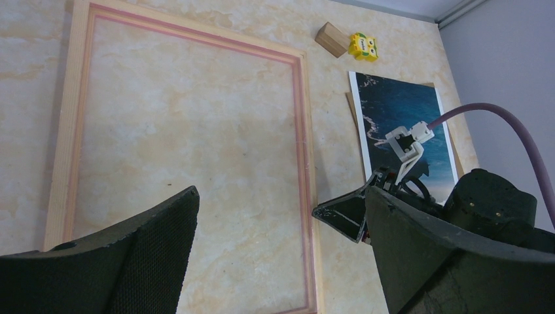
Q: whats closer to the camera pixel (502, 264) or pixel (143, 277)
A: pixel (502, 264)
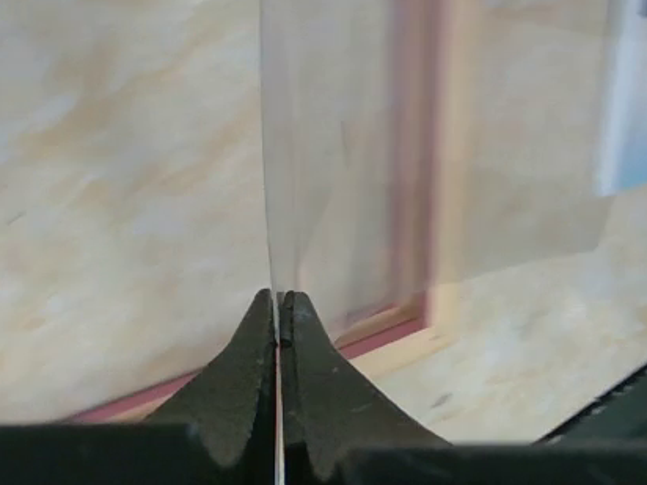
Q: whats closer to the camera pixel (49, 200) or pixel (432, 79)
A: pixel (49, 200)
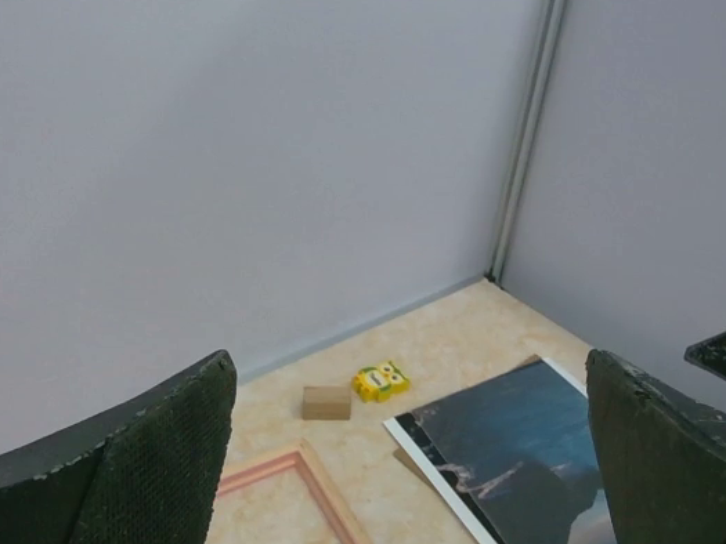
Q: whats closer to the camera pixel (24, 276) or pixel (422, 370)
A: pixel (24, 276)
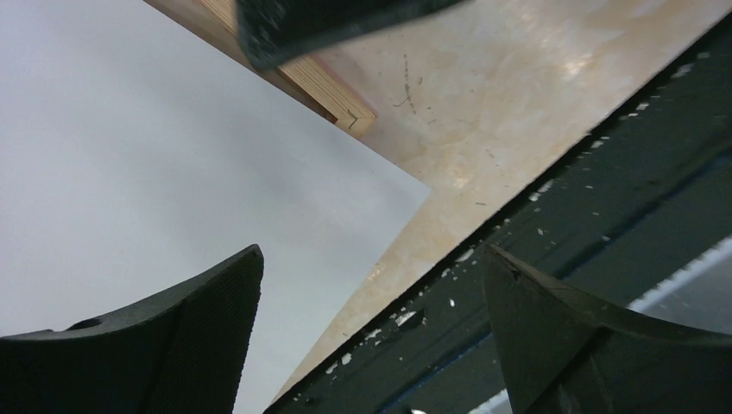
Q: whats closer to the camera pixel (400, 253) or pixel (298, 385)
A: pixel (400, 253)
